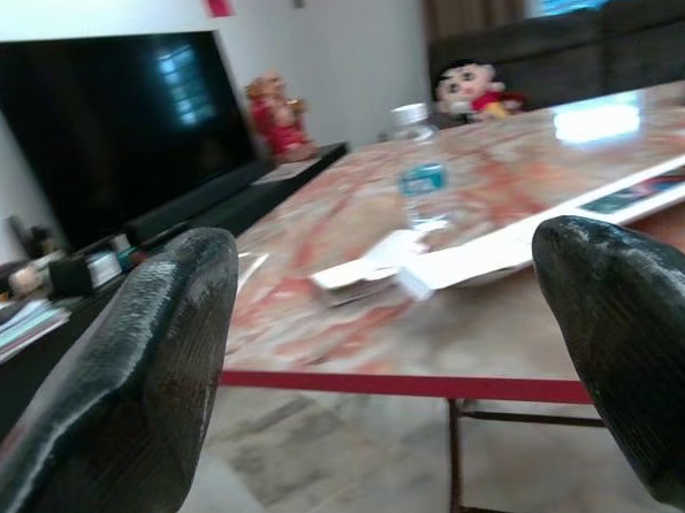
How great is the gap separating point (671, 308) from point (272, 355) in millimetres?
340

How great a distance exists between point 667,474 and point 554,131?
2.759ft

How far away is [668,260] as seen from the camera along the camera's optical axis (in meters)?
0.067

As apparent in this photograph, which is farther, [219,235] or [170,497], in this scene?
[219,235]

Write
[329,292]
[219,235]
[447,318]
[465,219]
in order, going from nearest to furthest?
[219,235] → [447,318] → [329,292] → [465,219]

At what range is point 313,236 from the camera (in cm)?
63.0

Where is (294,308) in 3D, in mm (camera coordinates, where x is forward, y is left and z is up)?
(444, 47, -50)

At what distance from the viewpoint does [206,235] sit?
87mm

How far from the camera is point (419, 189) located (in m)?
0.512

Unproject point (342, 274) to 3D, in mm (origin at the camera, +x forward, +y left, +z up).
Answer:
(463, 1, -18)

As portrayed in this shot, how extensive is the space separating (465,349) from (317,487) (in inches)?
38.91

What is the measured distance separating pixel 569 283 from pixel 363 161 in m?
0.936

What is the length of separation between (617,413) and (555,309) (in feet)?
0.076

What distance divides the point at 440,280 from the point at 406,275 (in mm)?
27

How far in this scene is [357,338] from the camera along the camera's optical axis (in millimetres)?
368

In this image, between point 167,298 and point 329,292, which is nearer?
point 167,298

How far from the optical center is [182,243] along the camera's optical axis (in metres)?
0.080

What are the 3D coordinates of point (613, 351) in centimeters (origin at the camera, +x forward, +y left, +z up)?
(7.5, -4.3, -1.5)

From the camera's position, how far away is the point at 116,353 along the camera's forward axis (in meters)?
0.057

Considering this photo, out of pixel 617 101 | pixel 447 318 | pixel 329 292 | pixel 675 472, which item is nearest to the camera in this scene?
pixel 675 472

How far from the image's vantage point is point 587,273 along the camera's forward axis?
0.079 meters

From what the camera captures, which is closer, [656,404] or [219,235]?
[656,404]

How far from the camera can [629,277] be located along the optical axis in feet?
0.229
